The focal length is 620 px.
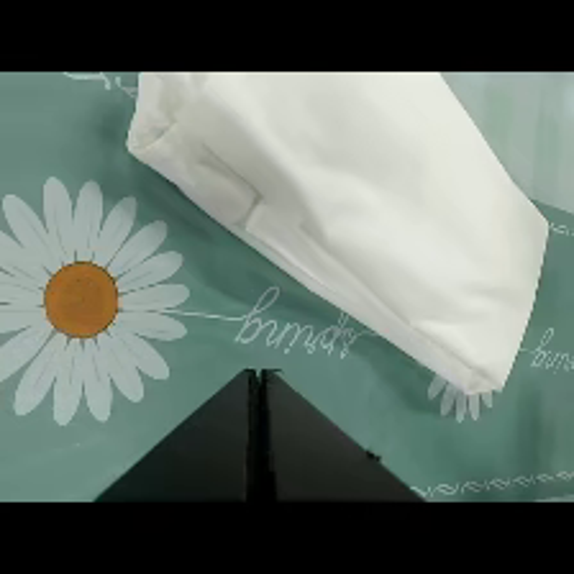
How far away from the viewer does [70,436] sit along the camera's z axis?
1.002 ft

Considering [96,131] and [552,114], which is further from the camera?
[552,114]

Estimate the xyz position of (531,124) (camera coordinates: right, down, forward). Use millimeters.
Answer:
(234, -154, 546)

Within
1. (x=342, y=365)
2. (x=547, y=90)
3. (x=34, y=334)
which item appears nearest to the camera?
(x=34, y=334)

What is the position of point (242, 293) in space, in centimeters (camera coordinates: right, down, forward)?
(-1.5, -0.2, 36.5)

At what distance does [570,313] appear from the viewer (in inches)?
22.99

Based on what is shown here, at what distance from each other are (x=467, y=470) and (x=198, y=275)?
289 mm

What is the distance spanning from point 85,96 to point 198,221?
3.44 inches

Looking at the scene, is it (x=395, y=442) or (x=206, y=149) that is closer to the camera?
(x=206, y=149)

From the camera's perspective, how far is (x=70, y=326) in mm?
305

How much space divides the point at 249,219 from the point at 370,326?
118 mm

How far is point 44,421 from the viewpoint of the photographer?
0.298m

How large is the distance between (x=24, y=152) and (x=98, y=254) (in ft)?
0.196

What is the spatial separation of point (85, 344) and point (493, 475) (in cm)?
36.8

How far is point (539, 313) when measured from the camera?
553mm

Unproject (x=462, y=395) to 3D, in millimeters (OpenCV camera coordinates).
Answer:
(155, 78, 488)

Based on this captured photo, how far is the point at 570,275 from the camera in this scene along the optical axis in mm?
584

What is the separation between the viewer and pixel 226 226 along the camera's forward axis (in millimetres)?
356

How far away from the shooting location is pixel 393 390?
1.448ft

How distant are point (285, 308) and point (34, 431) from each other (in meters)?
0.162

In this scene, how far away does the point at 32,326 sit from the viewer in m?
0.294

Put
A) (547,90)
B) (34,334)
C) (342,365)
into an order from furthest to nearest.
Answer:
(547,90) > (342,365) > (34,334)

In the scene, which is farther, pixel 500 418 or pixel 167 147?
pixel 500 418
